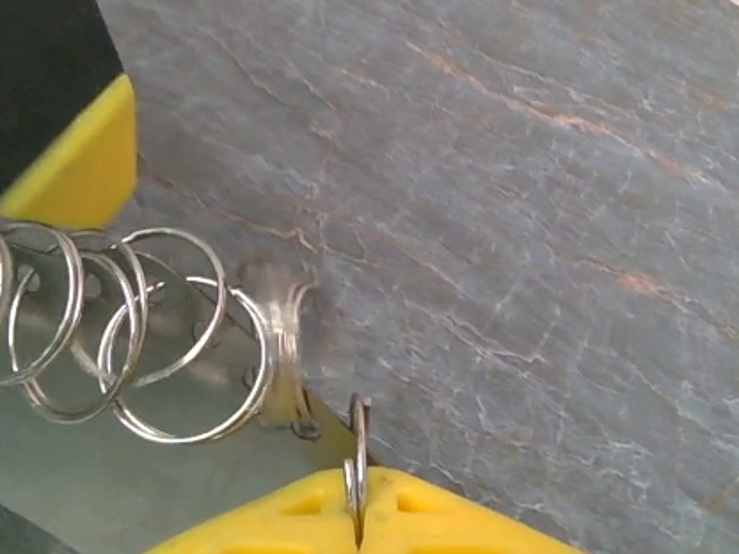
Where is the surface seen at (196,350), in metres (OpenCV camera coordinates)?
(-0.027, 0.011, 0.108)

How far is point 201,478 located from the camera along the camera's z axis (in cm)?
11.4

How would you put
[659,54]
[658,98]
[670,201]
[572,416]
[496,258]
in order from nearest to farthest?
1. [572,416]
2. [496,258]
3. [670,201]
4. [658,98]
5. [659,54]

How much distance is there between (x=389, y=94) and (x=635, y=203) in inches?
5.33

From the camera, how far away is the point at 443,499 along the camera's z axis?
8.2 centimetres

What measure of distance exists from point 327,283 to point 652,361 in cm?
13.5

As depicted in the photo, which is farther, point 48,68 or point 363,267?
point 363,267

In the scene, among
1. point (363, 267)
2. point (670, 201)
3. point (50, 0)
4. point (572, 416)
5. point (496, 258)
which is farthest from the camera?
point (670, 201)

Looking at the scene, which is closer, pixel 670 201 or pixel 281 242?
pixel 281 242

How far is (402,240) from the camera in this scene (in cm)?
29.3

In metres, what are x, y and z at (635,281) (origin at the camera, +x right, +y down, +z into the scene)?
(0.118, 0.002, 0.310)

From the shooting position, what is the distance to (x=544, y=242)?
312mm

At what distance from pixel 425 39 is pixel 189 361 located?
331 millimetres

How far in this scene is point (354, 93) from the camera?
350 mm

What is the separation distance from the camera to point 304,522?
0.08 m

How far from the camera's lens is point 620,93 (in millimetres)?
411

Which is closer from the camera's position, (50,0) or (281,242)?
(50,0)

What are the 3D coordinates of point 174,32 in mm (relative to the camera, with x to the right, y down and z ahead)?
(-99, -125, 347)

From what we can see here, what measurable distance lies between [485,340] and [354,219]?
0.07 metres

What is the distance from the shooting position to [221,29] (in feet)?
1.18

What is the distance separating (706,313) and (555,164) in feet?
0.33

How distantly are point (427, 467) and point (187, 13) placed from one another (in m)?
0.27

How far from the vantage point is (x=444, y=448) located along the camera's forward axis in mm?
237
